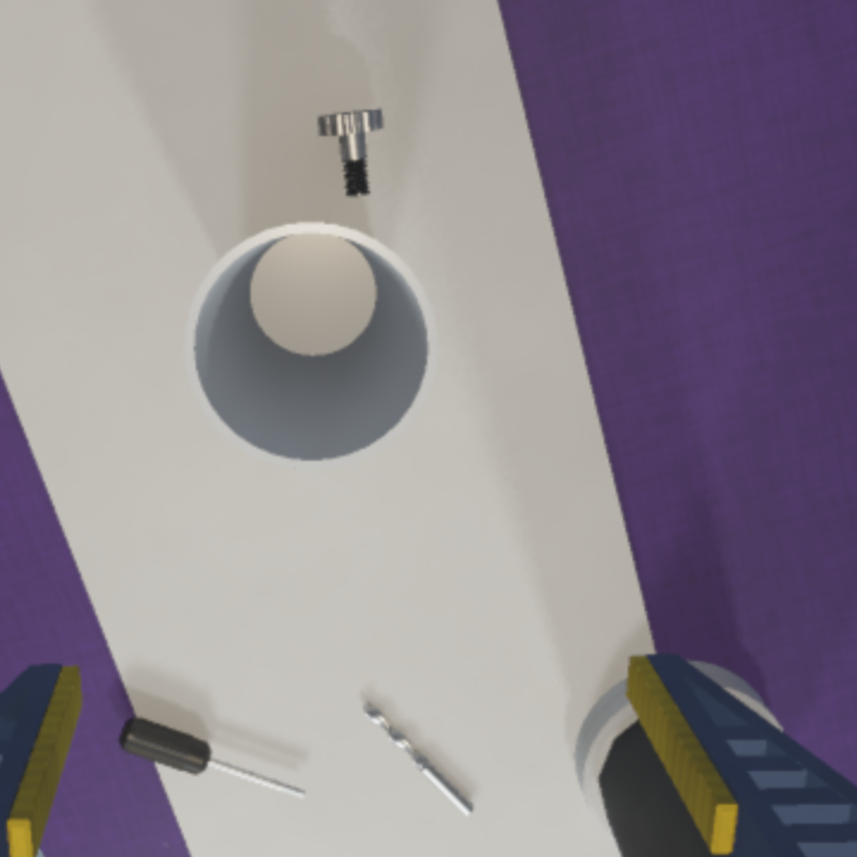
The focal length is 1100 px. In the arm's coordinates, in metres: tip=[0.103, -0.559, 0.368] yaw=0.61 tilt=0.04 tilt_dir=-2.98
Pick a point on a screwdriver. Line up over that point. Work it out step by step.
Screwdriver: at (185, 753)
Where the gripper would land: (333, 289)
Error right in the image ≈ -0.064 m
Error up in the image ≈ -0.201 m
Image right, in the arm's axes = (cos(yaw), sin(yaw)) = (cos(0.61), sin(0.61)) = (0.820, 0.573)
Image up, in the arm's axes = (-sin(yaw), cos(yaw)) = (-0.573, 0.820)
Move = error right * image right + error up * image up = -0.064 * (0.820, 0.573) + (-0.201) * (-0.573, 0.820) = (0.063, -0.201) m
Goal = tip + move = (0.103, -0.559) + (0.063, -0.201) = (0.166, -0.760) m
Distance to move = sqrt(0.063^2 + (-0.201)^2) = 0.211 m
Lined up already (within 0.02 m)? 0.211 >= 0.02, so no
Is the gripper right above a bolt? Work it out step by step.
Bolt: at (352, 144)
Where the gripper would land: (333, 289)
Error right in the image ≈ 0.007 m
Error up in the image ≈ 0.056 m
Image right, in the arm's axes = (cos(yaw), sin(yaw)) = (cos(0.61), sin(0.61)) = (0.820, 0.573)
Image up, in the arm's axes = (-sin(yaw), cos(yaw)) = (-0.573, 0.820)
Move = error right * image right + error up * image up = 0.007 * (0.820, 0.573) + 0.056 * (-0.573, 0.820) = (-0.026, 0.050) m
Goal = tip + move = (0.103, -0.559) + (-0.026, 0.050) = (0.077, -0.509) m
Distance to move = sqrt((-0.026)^2 + 0.050^2) = 0.056 m
Lined up (within 0.02 m)? 0.056 >= 0.02, so no
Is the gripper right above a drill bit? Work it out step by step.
Drill bit: at (421, 760)
Where the gripper would land: (333, 289)
Error right in the image ≈ 0.040 m
Error up in the image ≈ -0.211 m
Image right, in the arm's axes = (cos(yaw), sin(yaw)) = (cos(0.61), sin(0.61)) = (0.820, 0.573)
Image up, in the arm's axes = (-sin(yaw), cos(yaw)) = (-0.573, 0.820)
Move = error right * image right + error up * image up = 0.040 * (0.820, 0.573) + (-0.211) * (-0.573, 0.820) = (0.154, -0.150) m
Goal = tip + move = (0.103, -0.559) + (0.154, -0.150) = (0.257, -0.709) m
Distance to move = sqrt(0.154^2 + (-0.150)^2) = 0.215 m
Lined up (within 0.02 m)? 0.215 >= 0.02, so no
